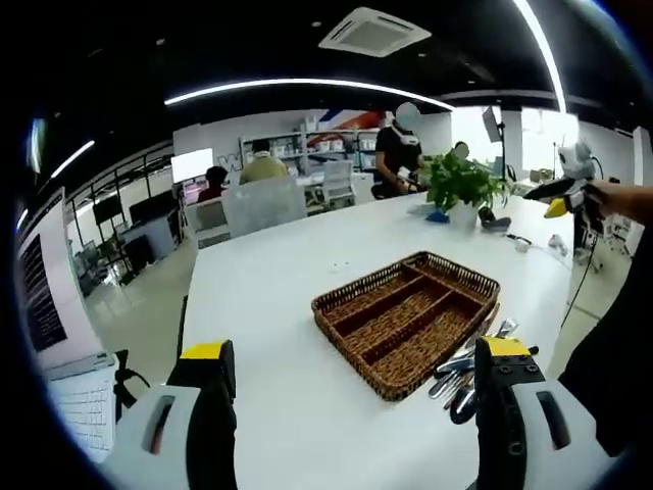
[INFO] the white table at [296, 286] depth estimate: 57cm
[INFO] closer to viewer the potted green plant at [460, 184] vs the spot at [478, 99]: the potted green plant at [460, 184]
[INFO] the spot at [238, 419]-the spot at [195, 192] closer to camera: the spot at [238, 419]
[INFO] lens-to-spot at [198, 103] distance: 287cm
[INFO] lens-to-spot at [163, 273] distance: 253cm
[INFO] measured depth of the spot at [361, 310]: 40cm
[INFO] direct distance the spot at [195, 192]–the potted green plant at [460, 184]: 308cm
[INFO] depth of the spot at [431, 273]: 55cm
